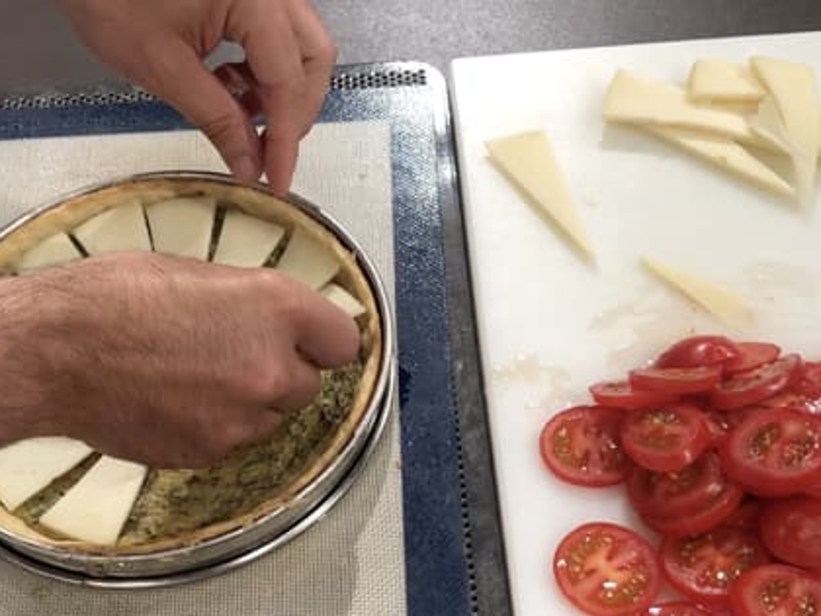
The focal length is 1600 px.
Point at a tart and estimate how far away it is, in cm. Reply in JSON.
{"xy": [157, 495], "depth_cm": 75.9}
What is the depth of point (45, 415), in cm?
65.2
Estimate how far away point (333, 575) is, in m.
0.75
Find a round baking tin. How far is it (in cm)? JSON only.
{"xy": [245, 534], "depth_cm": 72.8}
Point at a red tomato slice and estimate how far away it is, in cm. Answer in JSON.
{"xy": [606, 570], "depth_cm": 72.3}
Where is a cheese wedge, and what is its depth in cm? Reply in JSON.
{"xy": [667, 108], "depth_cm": 85.6}
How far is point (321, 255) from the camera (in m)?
0.81
